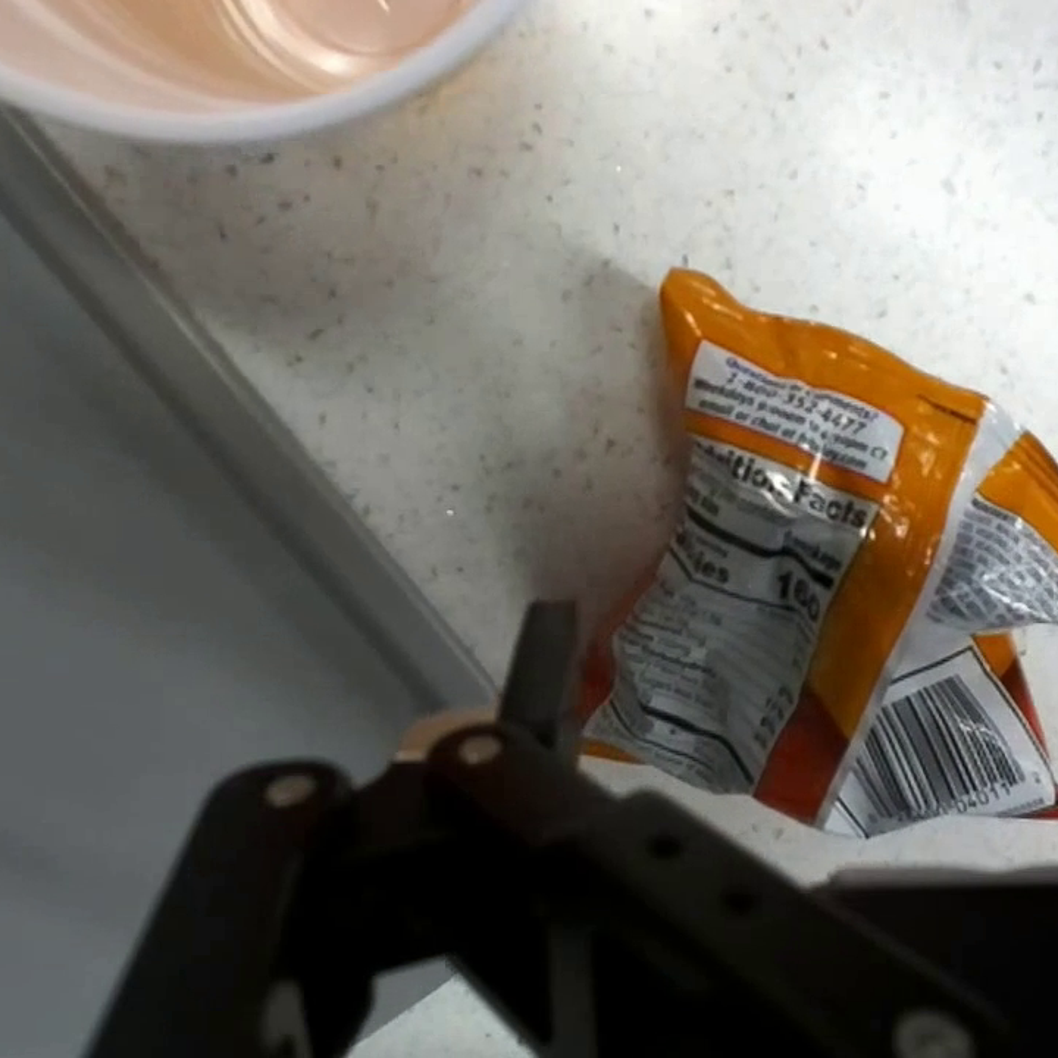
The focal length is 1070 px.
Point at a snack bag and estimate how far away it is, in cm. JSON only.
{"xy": [804, 673], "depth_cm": 20.2}
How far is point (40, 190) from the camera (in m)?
0.204
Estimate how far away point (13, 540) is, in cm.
23.1
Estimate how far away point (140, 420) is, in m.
0.228
